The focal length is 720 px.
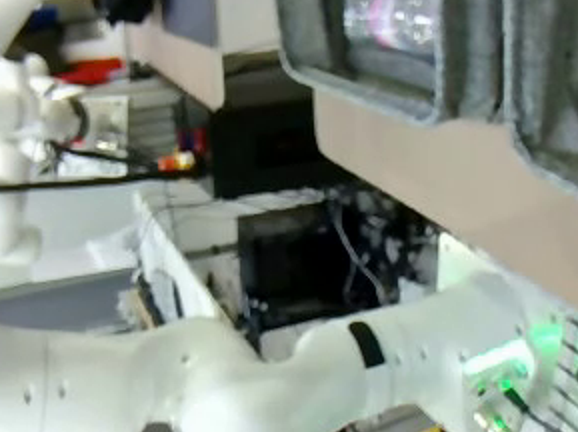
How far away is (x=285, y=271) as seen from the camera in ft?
9.755

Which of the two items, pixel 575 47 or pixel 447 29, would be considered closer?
pixel 575 47

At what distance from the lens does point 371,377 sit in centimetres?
72.9

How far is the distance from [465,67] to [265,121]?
134.7 cm

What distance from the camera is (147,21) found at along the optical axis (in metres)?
2.254

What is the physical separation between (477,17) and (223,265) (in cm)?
273.3

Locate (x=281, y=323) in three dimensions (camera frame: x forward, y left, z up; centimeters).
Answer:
(304.8, 3.5, -44.5)

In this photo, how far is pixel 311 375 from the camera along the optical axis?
0.709 meters

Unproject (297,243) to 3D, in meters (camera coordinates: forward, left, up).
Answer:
(2.949, -0.031, -0.107)

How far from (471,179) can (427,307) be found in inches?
9.05

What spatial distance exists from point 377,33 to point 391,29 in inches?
1.05

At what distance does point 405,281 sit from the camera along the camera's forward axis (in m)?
2.643

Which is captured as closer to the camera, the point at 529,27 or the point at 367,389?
the point at 529,27

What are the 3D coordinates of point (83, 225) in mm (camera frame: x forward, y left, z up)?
(3767, 1081, -34)

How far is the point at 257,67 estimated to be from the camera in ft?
6.518

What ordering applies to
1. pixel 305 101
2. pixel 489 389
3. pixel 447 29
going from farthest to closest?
pixel 305 101
pixel 489 389
pixel 447 29

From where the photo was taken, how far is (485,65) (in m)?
0.515

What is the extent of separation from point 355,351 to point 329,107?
0.972 feet

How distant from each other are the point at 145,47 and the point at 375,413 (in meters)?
1.839

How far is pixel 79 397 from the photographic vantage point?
63.6 cm

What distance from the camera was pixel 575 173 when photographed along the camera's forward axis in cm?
40.8

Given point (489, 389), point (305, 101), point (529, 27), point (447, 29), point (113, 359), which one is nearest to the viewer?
point (529, 27)

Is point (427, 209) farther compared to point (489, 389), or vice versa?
point (489, 389)
